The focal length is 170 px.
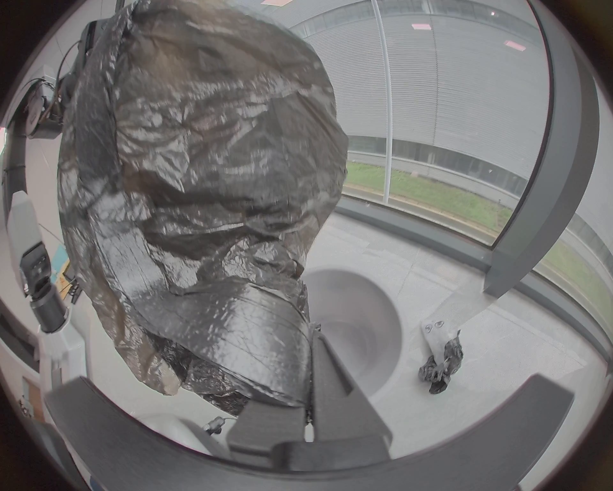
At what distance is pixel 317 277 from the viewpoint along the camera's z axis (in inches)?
11.67

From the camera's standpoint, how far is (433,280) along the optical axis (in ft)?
1.461

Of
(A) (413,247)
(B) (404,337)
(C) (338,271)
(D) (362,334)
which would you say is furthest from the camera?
(A) (413,247)

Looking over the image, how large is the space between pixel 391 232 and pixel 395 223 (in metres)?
0.041

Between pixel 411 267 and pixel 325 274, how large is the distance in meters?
0.377

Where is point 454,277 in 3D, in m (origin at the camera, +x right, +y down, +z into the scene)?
(0.488, 0.102, 0.426)

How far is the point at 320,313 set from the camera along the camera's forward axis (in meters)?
0.398

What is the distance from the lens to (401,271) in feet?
1.628

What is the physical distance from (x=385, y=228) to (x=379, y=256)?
5.20 inches

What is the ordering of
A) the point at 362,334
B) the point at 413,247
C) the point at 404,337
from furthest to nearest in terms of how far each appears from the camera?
the point at 413,247, the point at 362,334, the point at 404,337

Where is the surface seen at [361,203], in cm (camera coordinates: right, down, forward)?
(24.4, -18.4, 69.0)

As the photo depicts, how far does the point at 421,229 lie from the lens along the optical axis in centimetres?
52.9

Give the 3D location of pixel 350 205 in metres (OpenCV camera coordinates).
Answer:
(0.196, -0.178, 0.700)

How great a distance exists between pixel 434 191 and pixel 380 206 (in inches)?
8.87

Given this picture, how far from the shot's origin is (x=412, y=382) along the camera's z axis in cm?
29.0

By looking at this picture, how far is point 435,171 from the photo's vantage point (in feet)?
1.436

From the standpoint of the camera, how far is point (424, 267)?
1.578ft

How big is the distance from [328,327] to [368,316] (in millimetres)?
159

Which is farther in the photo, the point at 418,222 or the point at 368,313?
the point at 418,222

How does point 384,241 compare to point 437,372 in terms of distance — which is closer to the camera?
point 437,372

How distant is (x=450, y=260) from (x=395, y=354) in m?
0.480

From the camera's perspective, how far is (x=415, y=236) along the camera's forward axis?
1.752ft
